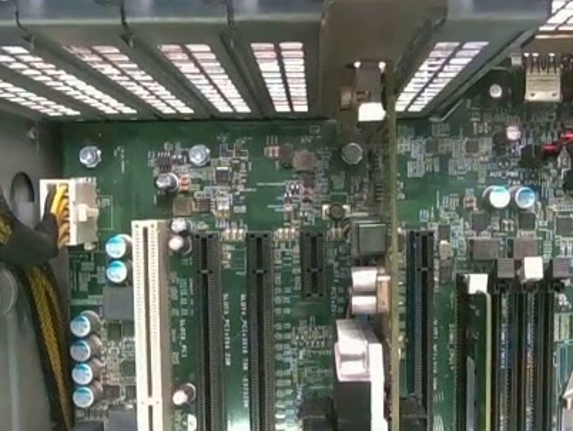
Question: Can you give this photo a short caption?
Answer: The inside of a computer case, looking down at a circuit board with several expansion slots.

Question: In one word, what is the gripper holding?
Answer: Nothing

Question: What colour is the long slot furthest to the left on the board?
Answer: It is white or cream.

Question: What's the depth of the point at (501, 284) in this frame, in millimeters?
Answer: 199

